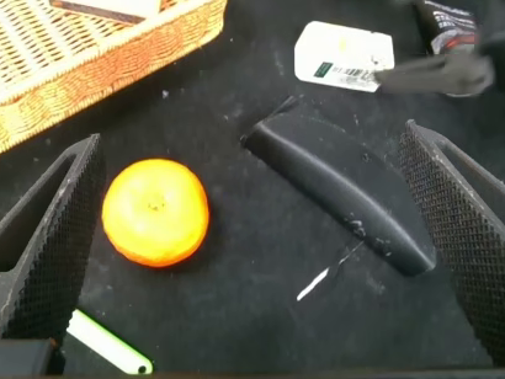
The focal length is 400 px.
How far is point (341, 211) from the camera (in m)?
0.315
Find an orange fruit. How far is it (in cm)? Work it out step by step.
Position in the image: (155, 207)
Opposite edges: (155, 159), (155, 266)
Apparent size = 266 - 159 = 107 px
Physical size ≈ 7.2 cm
Depth = focal length · physical size / apparent size = 400 · 7.2 / 107 = 26.9 cm
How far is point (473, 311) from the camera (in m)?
0.088
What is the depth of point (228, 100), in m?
0.357
